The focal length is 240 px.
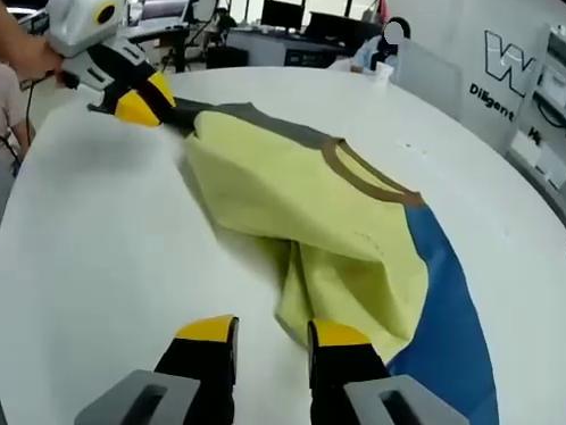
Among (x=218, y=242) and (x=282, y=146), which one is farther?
(x=282, y=146)

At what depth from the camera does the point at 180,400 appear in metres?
0.046

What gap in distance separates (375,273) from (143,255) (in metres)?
0.152

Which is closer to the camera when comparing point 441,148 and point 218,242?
point 218,242

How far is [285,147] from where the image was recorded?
0.725 ft

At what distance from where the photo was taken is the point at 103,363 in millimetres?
89

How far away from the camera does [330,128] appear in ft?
1.114

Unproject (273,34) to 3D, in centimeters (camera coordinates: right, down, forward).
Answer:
(-6.1, -167.9, 182.1)

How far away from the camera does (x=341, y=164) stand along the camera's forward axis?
26.6 cm

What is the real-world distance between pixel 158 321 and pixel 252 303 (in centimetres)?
6.0

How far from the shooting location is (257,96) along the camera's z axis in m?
0.401

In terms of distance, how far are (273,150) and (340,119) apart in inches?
8.85

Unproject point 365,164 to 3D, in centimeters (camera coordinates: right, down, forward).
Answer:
(10.1, -5.8, 27.7)

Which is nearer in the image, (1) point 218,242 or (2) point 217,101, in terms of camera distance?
(1) point 218,242

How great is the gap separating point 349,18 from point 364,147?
3462mm

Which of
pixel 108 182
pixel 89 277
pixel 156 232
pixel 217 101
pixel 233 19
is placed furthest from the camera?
pixel 233 19

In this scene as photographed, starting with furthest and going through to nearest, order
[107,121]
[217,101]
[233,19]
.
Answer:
[233,19]
[217,101]
[107,121]

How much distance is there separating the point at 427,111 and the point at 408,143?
415 millimetres

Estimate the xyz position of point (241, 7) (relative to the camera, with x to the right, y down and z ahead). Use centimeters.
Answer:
(-79.9, -440.6, 370.9)

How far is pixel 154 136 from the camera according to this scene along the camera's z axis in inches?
10.15

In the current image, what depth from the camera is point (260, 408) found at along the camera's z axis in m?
0.096

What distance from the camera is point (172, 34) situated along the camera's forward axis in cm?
45.9

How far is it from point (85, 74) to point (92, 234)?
0.154 meters
